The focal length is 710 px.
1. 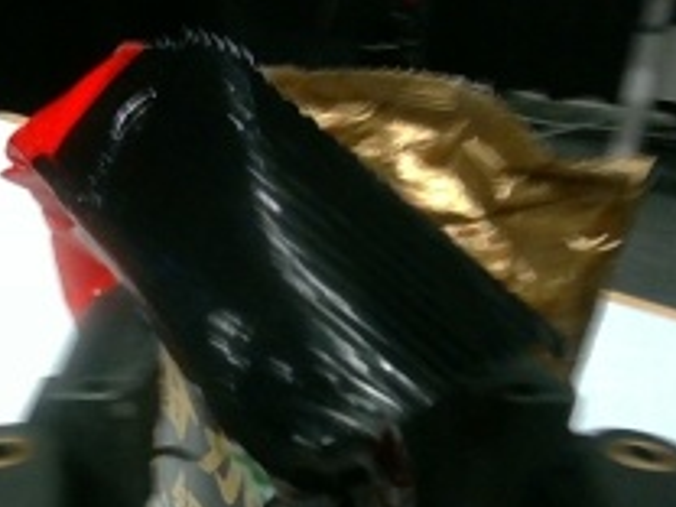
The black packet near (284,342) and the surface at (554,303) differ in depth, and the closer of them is the black packet near (284,342).
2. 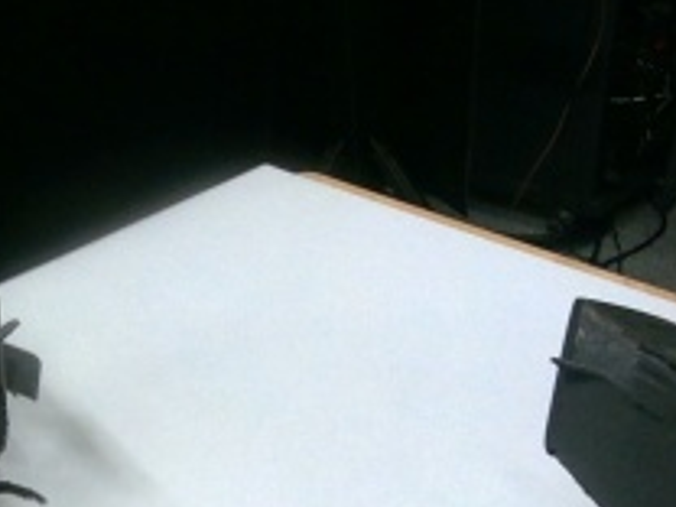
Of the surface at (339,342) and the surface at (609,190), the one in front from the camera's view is the surface at (339,342).
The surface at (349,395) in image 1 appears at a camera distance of 7 centimeters.
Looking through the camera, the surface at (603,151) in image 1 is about 194 centimeters away.
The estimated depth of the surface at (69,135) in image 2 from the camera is 126 centimeters.
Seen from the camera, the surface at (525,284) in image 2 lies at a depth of 56 centimeters.
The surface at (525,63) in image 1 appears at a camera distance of 223 centimeters.
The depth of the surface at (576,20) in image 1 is 211 centimeters.
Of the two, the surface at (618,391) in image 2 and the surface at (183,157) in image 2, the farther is the surface at (183,157) in image 2.
